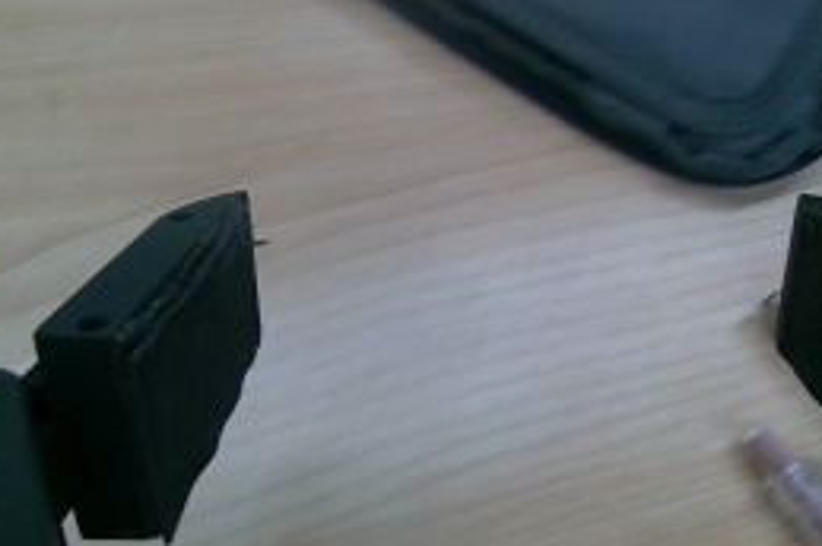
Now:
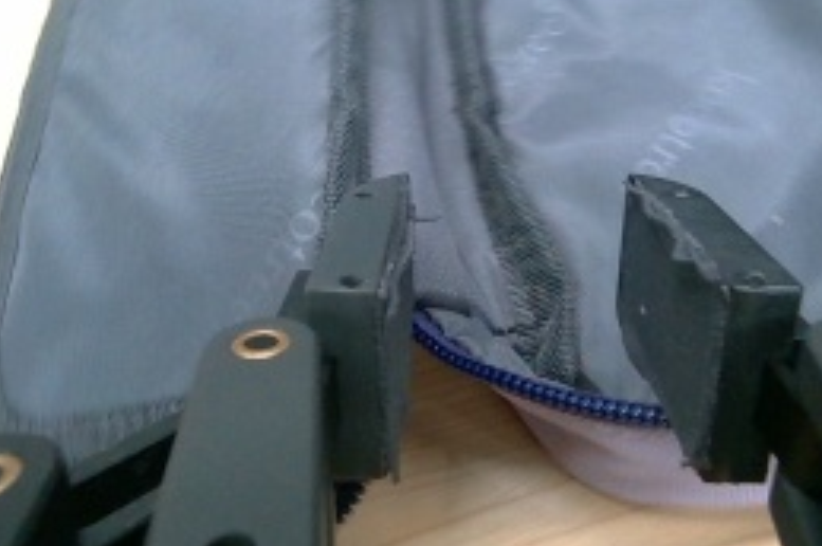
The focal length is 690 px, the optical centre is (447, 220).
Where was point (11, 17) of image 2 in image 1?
out of view
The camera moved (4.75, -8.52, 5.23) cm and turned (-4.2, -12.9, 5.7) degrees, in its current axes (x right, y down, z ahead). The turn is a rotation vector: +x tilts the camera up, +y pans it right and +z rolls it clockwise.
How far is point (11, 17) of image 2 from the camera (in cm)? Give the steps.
Match in image 1: out of view, so can't triangulate
Estimated depth: about 19.7 cm
